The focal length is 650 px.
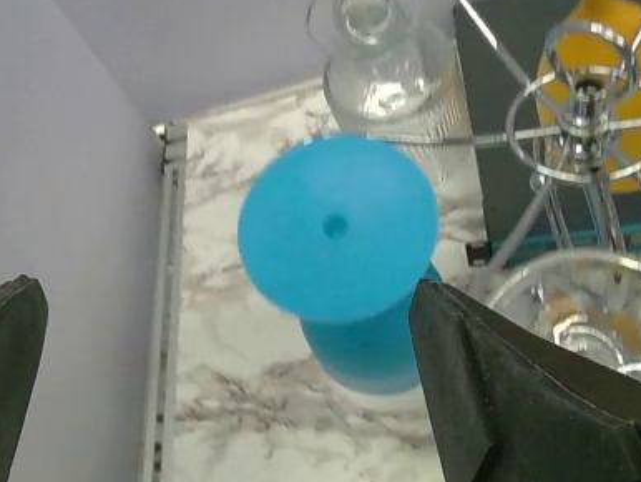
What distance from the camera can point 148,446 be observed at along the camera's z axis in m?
0.608

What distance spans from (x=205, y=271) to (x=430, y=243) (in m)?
0.458

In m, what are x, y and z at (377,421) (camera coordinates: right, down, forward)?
(0.046, 0.147, 0.547)

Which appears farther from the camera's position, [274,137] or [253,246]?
[274,137]

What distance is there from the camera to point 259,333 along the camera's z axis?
613 millimetres

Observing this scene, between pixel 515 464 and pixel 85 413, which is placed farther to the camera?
pixel 85 413

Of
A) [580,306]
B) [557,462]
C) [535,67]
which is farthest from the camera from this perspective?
[535,67]

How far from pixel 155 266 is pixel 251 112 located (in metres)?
0.212

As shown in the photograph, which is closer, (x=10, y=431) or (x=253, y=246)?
(x=10, y=431)

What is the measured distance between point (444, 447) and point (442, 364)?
0.016 metres

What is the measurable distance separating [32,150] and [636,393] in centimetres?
55.3

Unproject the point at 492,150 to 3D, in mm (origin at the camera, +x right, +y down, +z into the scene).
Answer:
(151, -81, 592)

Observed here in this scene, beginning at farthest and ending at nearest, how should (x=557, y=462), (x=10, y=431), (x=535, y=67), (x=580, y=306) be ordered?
(x=535, y=67), (x=580, y=306), (x=10, y=431), (x=557, y=462)

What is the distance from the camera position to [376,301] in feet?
0.760

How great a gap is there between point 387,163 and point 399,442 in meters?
0.343

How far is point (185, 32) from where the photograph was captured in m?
0.691

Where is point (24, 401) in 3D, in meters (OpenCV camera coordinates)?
(-0.061, 0.033, 0.129)

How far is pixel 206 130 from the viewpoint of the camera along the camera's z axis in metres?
0.763

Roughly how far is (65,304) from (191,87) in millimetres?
324

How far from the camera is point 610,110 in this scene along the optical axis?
249 mm

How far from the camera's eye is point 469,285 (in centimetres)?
58.1

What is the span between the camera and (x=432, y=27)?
1.008ft

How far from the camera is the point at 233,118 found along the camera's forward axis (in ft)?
2.495
